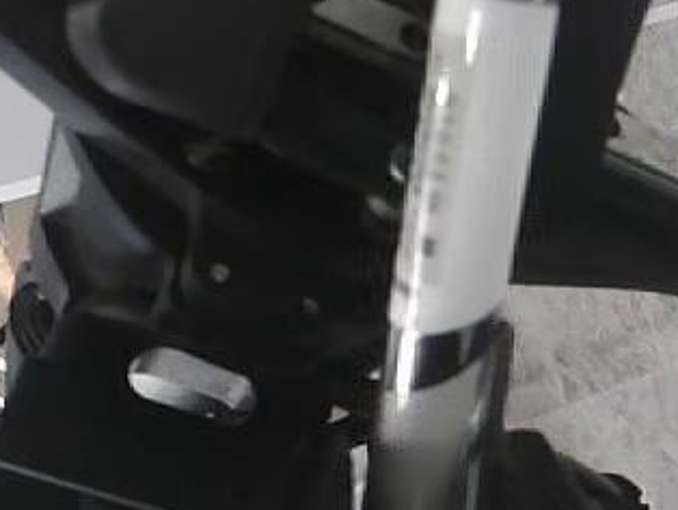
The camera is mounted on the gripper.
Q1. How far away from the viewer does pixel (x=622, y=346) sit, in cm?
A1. 125.2 cm

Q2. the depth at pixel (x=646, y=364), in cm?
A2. 120.3 cm

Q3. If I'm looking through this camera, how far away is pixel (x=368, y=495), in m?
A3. 0.103 m

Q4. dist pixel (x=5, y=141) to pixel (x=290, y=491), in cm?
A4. 106.6 cm

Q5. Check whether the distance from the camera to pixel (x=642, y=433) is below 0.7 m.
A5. no

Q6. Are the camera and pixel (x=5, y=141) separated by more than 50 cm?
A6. yes

